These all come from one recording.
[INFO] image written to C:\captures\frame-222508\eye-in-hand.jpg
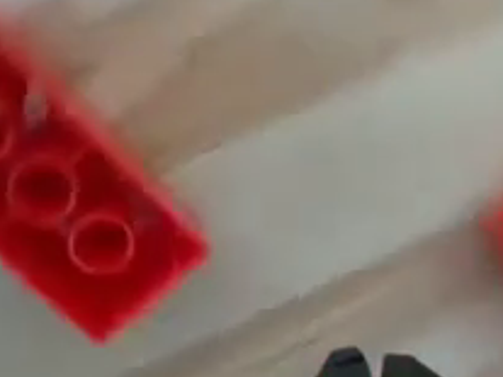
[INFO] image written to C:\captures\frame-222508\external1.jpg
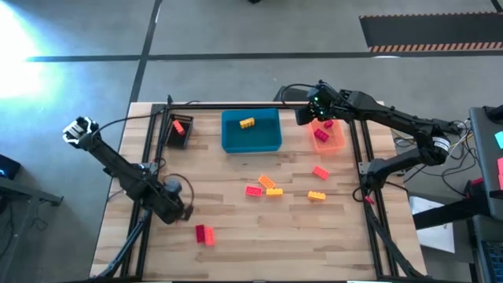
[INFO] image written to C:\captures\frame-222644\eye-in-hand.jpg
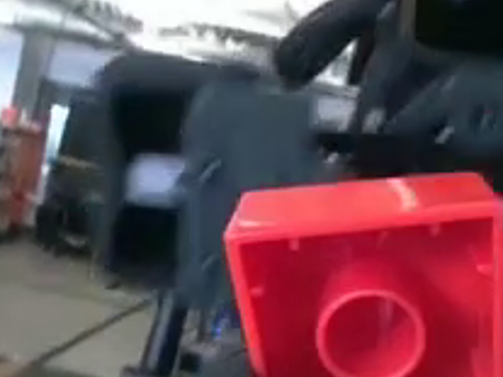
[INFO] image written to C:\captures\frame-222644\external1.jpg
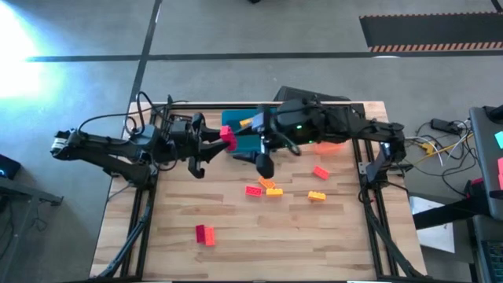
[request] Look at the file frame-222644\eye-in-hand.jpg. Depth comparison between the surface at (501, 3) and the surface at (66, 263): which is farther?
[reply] surface at (66, 263)
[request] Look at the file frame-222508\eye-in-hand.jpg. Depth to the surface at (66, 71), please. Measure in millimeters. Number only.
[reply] 169
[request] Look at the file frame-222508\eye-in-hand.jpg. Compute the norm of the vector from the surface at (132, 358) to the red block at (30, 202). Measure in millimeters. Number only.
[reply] 55
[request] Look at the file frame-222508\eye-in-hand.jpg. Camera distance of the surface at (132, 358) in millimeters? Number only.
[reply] 194
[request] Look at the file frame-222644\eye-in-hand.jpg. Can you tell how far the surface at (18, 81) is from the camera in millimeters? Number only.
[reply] 5480
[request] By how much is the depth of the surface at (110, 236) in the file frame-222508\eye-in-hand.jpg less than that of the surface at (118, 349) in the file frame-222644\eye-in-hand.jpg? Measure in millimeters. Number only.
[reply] 4646
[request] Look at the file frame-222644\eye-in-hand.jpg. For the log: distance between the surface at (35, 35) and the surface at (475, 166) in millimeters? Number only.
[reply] 5617
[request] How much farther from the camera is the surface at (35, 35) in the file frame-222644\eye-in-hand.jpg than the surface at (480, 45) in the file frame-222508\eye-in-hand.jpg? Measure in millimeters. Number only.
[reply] 5330
